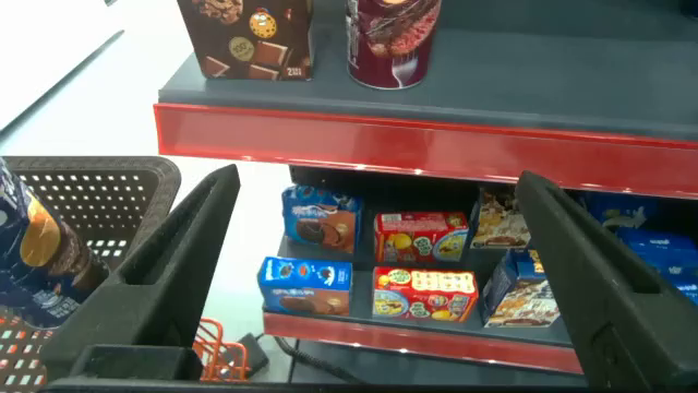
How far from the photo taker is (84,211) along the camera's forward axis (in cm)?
33.1

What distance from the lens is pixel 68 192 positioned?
32.5 centimetres

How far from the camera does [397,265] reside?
0.639 m

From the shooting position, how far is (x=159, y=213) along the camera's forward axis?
271 mm
